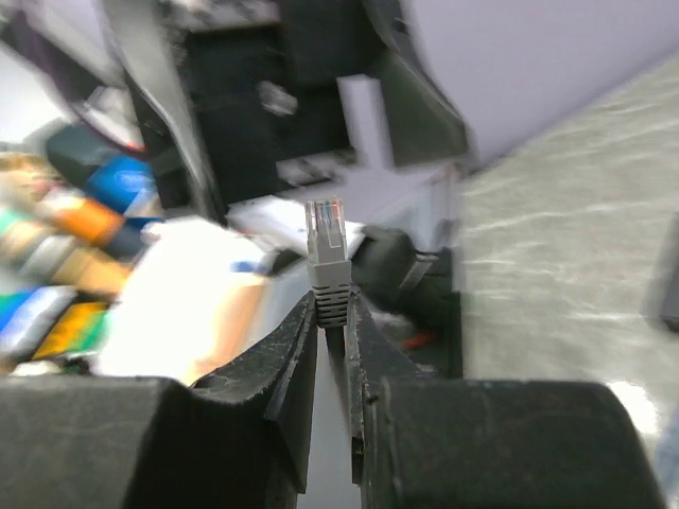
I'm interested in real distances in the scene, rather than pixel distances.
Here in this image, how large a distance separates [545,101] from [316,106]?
51.9 cm

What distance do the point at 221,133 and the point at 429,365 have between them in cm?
37.3

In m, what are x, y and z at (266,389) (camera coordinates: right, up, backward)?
(-0.013, -0.023, -0.068)

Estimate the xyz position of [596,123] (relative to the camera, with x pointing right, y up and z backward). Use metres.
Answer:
(0.315, 0.162, -0.522)

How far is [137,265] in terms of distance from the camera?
90.67 inches

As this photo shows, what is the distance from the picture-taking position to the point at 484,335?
0.459m

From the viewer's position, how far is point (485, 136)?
2.172ft

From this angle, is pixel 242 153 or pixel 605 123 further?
pixel 605 123

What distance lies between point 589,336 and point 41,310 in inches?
82.34

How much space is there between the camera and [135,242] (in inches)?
92.16

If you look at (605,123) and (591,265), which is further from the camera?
(605,123)

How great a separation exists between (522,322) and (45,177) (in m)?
2.437

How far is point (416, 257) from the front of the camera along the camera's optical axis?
1.557 feet

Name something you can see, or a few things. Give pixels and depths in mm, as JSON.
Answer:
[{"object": "grey plug", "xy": [327, 256], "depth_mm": 134}]

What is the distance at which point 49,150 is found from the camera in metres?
2.106

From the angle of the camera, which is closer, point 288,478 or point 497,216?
point 288,478

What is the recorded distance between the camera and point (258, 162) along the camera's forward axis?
203 millimetres

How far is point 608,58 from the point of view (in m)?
0.554
